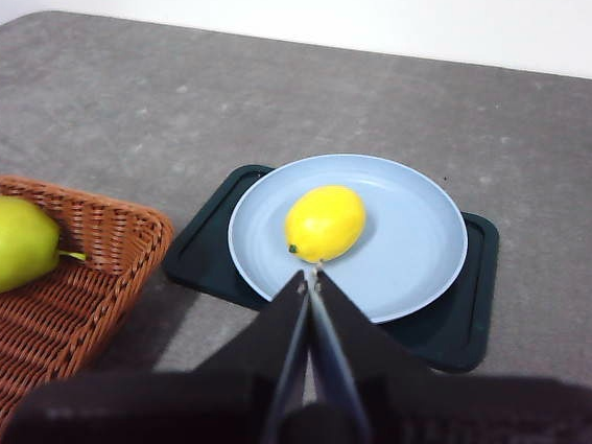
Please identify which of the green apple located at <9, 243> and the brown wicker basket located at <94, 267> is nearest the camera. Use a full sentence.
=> The green apple located at <9, 243> and the brown wicker basket located at <94, 267> differ in depth, and the closer of them is the green apple.
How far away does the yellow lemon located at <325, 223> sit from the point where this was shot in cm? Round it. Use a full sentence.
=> Relative to the camera, the yellow lemon located at <325, 223> sits at a depth of 36cm.
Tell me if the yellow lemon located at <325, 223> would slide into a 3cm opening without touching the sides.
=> No.
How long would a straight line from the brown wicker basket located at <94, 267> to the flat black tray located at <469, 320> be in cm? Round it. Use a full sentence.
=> The brown wicker basket located at <94, 267> and the flat black tray located at <469, 320> are 30cm apart.
